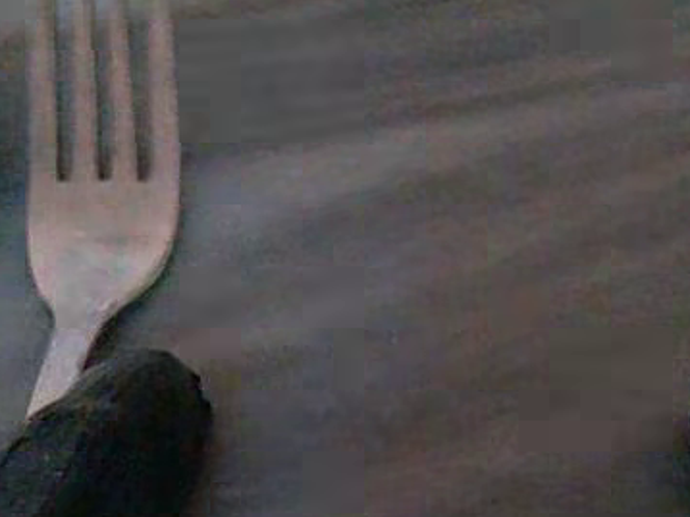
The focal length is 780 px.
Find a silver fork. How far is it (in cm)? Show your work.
Pixel: (101, 224)
Opposite edges: (29, 155), (178, 155)
Apparent size = 178 - 29 = 149 px
True size ≈ 2.3 cm
Distance = focal length * true size / apparent size = 780 * 2.3 / 149 = 12.0 cm
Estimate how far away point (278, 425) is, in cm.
10.1
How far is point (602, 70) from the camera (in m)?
0.14
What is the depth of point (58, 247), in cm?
11.4
